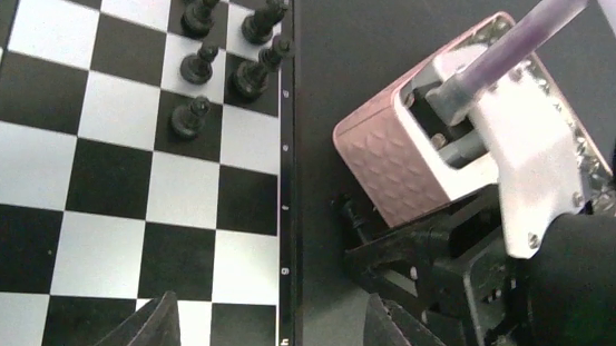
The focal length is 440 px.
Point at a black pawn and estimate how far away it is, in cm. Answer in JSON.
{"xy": [196, 66], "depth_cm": 20.7}
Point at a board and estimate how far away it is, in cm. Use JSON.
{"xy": [65, 208], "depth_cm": 16.9}
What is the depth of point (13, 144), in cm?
16.7
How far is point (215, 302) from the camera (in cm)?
18.7
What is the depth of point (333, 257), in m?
0.242
